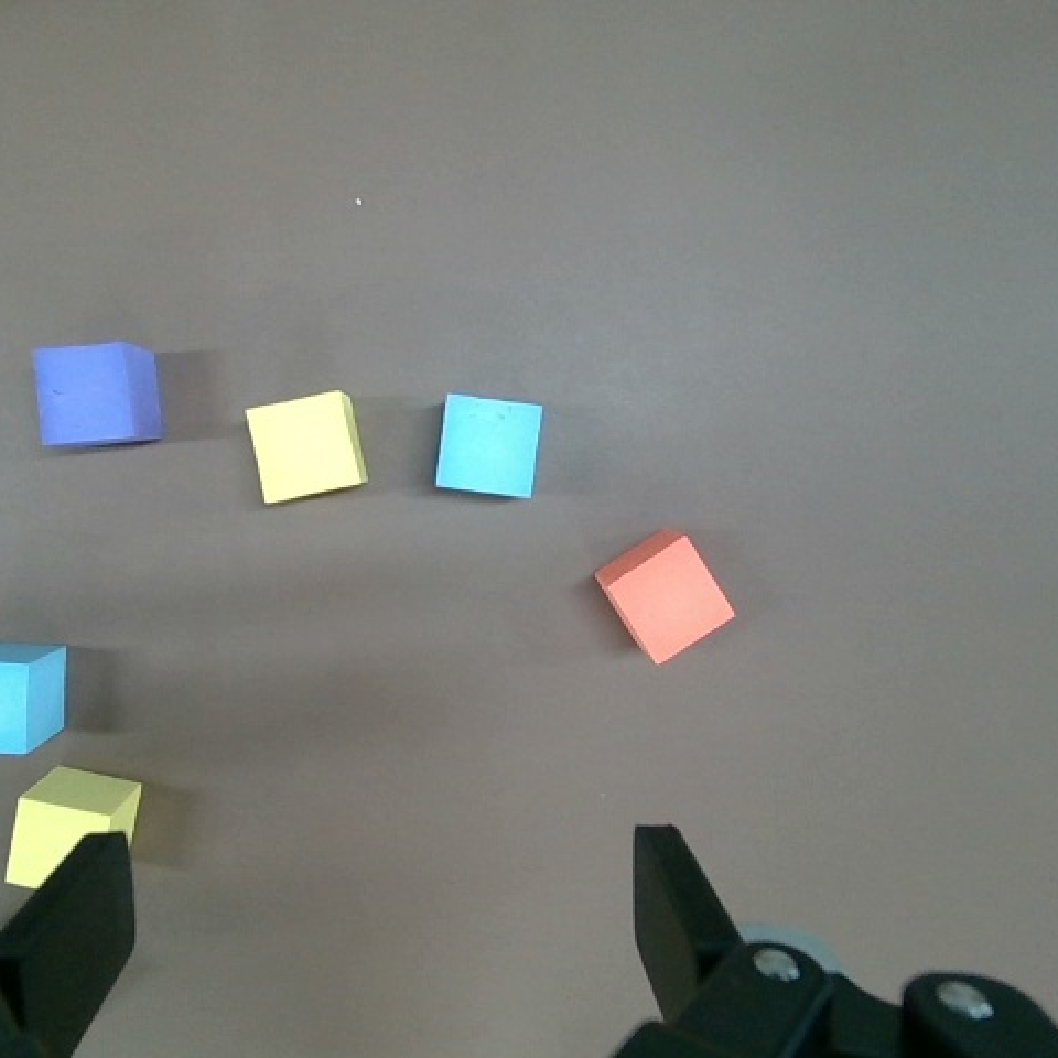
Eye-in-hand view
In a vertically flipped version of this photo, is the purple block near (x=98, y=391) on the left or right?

Left.

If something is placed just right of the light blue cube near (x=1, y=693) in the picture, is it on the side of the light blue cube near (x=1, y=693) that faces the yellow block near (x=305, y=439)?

Yes.

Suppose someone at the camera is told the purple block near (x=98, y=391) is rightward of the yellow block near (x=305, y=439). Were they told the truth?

No.

